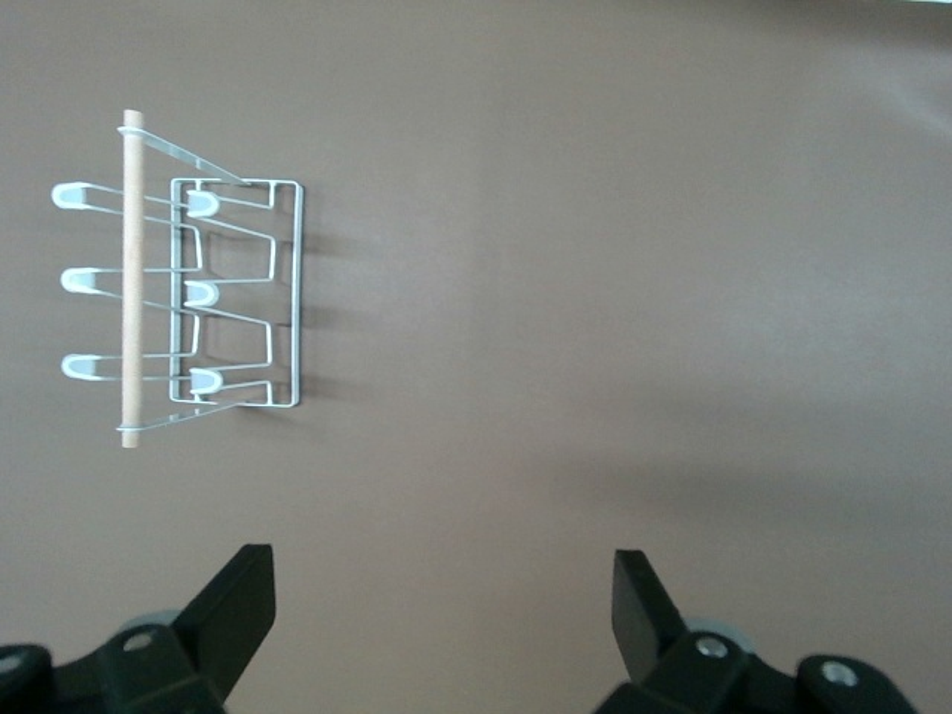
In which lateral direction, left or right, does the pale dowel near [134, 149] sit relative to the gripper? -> That's left.
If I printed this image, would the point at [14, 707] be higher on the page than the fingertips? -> No.
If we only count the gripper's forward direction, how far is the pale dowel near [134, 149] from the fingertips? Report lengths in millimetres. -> About 273 millimetres, forward only.
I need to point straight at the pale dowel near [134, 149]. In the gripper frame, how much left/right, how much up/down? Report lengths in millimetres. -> It's 244 millimetres to the left and 196 millimetres up.
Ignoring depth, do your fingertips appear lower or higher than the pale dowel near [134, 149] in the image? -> The fingertips are lower in the image.
